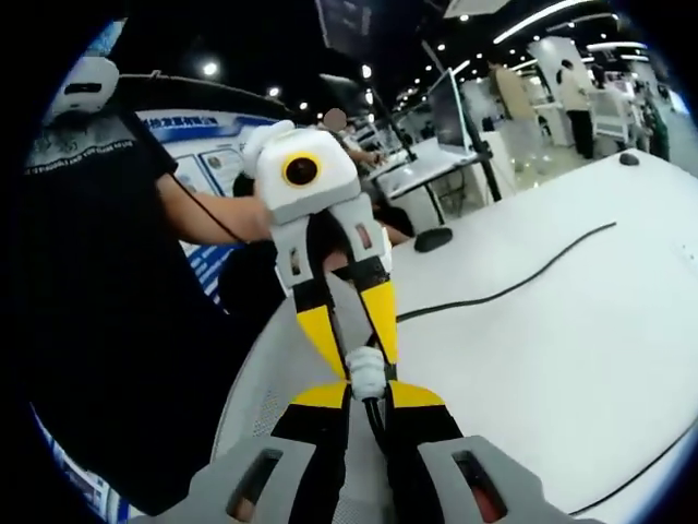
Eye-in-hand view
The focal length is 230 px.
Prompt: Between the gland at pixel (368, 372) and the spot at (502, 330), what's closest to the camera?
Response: gland at pixel (368, 372)

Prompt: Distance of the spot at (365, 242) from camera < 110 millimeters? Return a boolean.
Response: False

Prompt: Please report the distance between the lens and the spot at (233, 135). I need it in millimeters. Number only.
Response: 1803

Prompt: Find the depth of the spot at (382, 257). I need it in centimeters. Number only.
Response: 16.2

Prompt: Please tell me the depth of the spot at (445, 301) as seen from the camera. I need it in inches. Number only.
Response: 14.6

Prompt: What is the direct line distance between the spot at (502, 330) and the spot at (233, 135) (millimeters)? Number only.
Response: 2580

